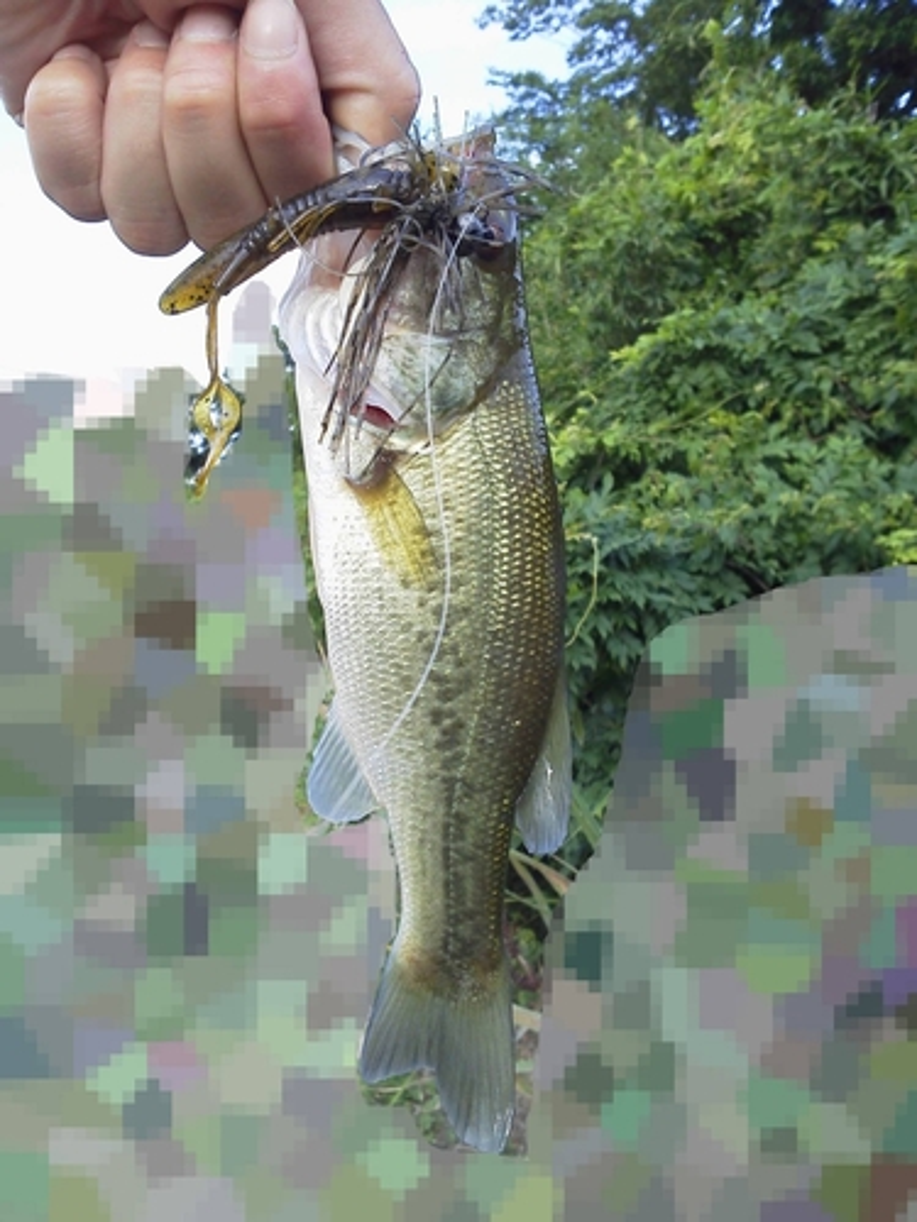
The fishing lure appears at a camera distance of 37.8 centimeters.
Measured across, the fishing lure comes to 4.1 centimeters.
